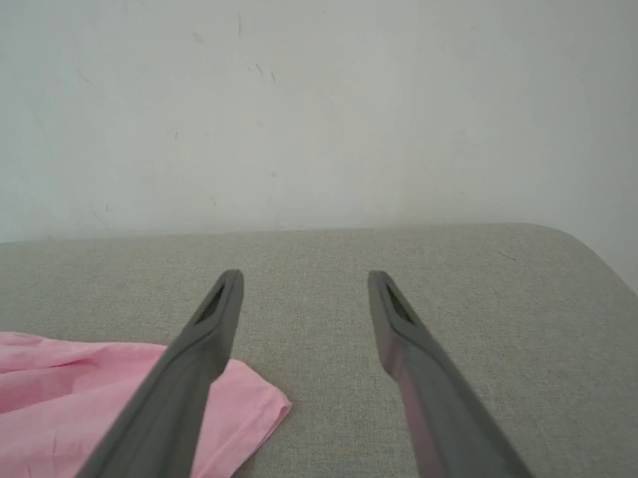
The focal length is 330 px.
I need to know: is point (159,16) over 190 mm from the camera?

yes

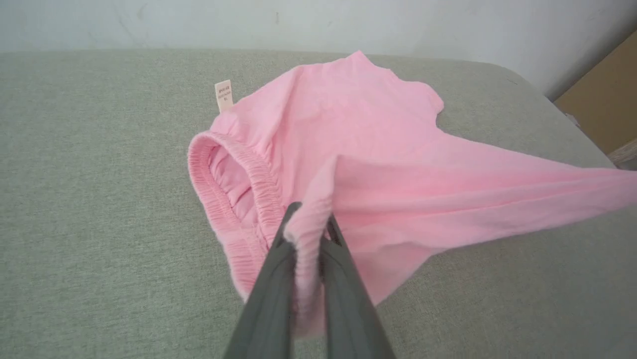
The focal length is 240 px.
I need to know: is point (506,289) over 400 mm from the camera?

no

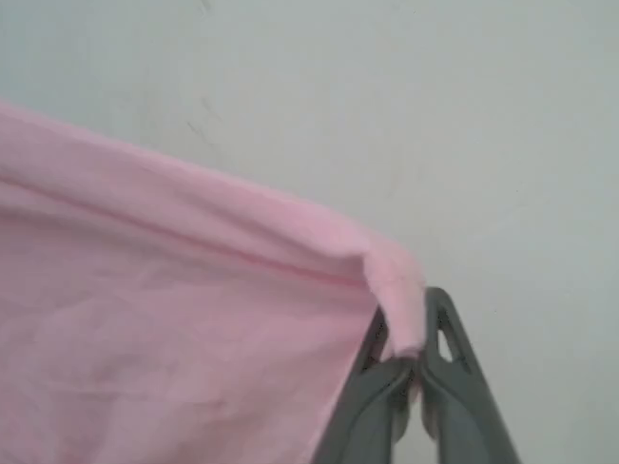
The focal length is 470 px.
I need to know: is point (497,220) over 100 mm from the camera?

yes

